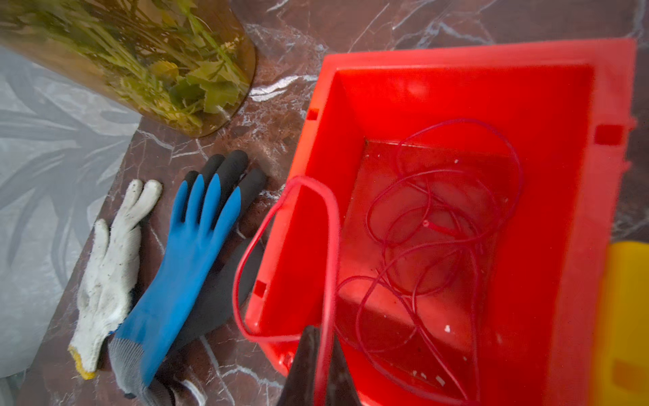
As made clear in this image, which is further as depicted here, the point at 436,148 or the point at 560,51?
the point at 436,148

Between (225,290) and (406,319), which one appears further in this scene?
(225,290)

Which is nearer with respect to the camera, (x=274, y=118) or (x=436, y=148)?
(x=436, y=148)

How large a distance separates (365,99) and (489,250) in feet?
0.38

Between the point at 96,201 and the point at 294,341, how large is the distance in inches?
17.84

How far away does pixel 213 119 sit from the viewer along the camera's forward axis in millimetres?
262

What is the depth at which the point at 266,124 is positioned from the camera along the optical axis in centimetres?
24.2

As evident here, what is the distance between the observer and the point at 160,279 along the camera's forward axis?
0.23 meters

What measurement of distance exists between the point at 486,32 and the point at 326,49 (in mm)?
136

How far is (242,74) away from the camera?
0.25 m

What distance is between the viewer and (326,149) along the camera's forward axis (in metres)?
0.13

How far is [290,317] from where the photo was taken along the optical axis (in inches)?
5.36

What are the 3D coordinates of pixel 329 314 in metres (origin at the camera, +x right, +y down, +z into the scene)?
(0.004, 0.033, 0.074)

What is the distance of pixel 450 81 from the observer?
0.349 ft

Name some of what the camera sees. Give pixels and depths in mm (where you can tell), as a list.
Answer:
- red bin [561, 210]: 82 mm
- red cable [330, 239]

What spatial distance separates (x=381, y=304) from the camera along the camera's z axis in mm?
161

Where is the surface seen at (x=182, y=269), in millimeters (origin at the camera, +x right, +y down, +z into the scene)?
(-123, 55, 208)

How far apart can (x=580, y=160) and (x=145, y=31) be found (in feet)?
0.96
